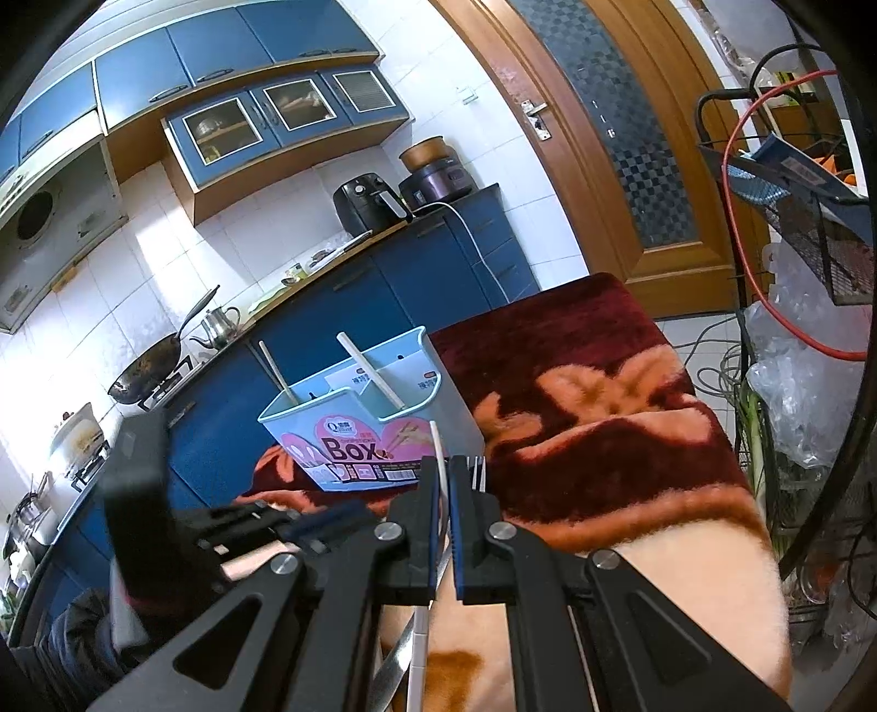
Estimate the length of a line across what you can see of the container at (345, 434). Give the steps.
Real size: about 12.7 cm
Opposite edges: (340, 362), (397, 486)
Apparent size = sqrt((397 - 340)^2 + (486 - 362)^2) = 136 px
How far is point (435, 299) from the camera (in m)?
1.17
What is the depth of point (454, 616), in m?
0.16
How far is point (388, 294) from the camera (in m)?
1.04
